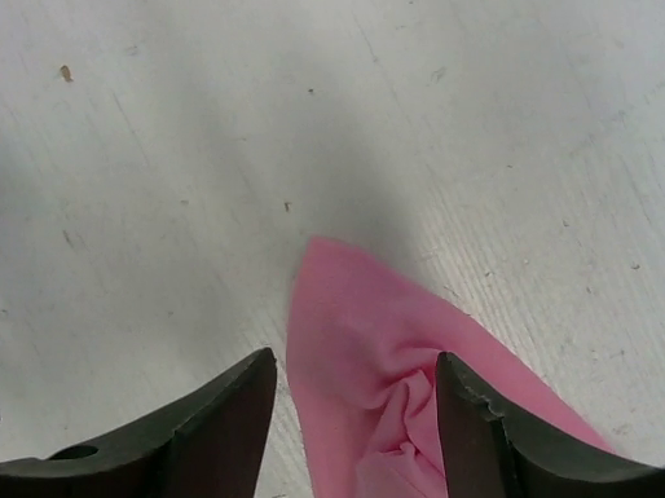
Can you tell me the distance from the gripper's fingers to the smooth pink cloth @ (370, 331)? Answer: 57 mm.
